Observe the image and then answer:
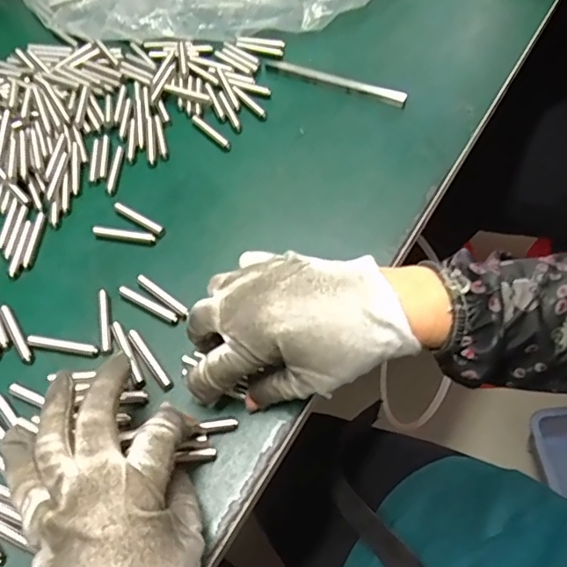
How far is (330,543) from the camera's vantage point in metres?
0.43

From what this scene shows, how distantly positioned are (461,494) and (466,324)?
0.700ft

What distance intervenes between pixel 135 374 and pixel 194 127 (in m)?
0.24

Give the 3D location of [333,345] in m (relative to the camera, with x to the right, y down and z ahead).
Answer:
(0.026, 0.032, 0.273)

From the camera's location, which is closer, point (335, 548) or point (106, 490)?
point (106, 490)

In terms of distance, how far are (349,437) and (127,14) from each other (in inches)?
19.20

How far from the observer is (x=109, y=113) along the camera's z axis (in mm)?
471

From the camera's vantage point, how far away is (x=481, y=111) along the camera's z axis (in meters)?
0.46

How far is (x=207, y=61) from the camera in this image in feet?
1.65

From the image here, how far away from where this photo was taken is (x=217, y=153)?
44.4cm

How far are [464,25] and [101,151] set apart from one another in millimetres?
404

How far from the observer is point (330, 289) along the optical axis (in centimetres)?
28.6

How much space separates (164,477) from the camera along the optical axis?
253 millimetres

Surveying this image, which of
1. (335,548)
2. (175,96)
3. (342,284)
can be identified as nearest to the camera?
(342,284)

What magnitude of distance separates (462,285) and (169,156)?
0.28 metres

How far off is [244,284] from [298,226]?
0.375ft

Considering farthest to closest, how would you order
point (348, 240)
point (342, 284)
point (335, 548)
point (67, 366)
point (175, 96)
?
1. point (175, 96)
2. point (335, 548)
3. point (348, 240)
4. point (67, 366)
5. point (342, 284)

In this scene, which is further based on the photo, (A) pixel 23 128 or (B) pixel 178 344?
(A) pixel 23 128

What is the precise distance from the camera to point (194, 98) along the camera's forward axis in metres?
0.47

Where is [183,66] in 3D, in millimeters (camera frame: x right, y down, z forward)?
(-96, -209, 498)

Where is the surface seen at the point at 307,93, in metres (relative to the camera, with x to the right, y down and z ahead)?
(0.022, -0.176, 0.482)

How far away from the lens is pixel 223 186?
424 mm

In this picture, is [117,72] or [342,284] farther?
[117,72]
